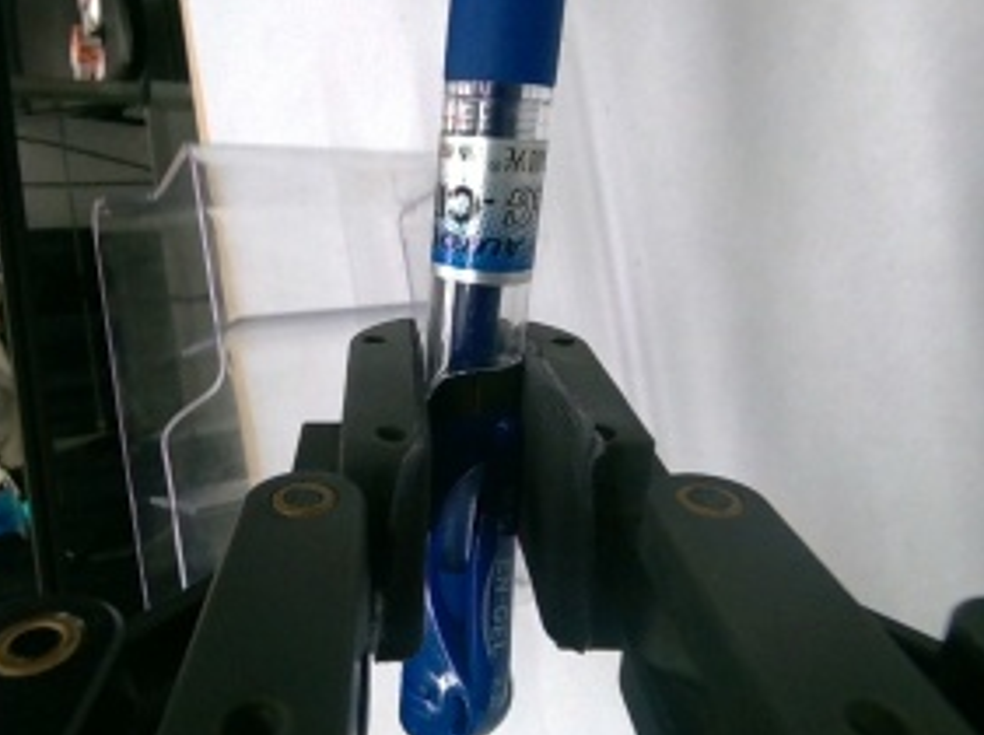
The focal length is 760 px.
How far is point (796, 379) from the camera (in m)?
0.145
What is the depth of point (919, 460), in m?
0.128
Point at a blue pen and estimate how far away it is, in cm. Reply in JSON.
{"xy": [495, 54], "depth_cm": 8.8}
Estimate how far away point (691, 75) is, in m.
0.158
